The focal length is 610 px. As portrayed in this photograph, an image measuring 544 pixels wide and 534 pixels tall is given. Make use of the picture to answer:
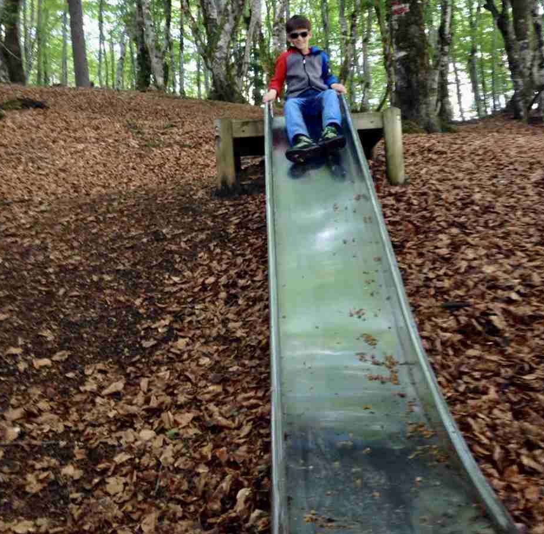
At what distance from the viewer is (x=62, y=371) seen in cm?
449

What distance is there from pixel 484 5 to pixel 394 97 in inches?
326

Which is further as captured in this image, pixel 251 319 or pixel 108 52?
pixel 108 52

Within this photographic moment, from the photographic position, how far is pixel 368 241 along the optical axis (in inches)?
196

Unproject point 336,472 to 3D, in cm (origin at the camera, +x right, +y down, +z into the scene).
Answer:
(32, 100, 295)

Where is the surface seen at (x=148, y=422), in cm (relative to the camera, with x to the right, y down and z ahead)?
(-81, 102, 401)

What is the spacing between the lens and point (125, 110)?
1233 cm

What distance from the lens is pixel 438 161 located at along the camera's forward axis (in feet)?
25.0

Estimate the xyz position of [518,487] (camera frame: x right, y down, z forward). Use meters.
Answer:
(1.28, 1.14, 3.13)

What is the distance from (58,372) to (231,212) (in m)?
2.96

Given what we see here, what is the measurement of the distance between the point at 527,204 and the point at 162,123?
294 inches

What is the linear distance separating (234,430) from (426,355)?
1.29 meters

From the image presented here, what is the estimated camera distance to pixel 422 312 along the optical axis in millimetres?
4708

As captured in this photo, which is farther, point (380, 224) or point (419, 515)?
point (380, 224)

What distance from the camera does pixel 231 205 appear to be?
702cm

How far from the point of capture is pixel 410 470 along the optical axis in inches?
115

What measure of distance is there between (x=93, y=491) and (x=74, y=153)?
6.88m

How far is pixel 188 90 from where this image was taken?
39.4 metres

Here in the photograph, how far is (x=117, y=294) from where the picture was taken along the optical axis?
17.9 feet

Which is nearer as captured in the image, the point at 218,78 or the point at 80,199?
the point at 80,199

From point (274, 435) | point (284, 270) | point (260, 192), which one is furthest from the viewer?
point (260, 192)

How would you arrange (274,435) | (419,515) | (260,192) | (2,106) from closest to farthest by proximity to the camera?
(419,515) < (274,435) < (260,192) < (2,106)

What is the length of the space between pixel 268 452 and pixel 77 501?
3.62ft
